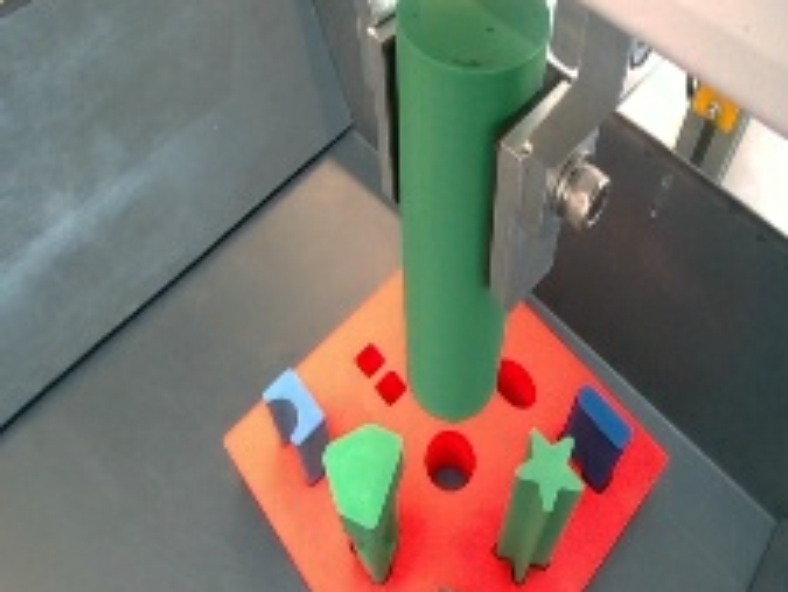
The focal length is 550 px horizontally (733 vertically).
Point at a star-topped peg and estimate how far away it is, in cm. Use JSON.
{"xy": [548, 492], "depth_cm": 27.7}
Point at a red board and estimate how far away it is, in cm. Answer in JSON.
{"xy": [446, 537], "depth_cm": 36.8}
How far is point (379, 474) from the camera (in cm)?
27.9
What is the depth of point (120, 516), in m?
0.420
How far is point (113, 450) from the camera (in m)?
0.443
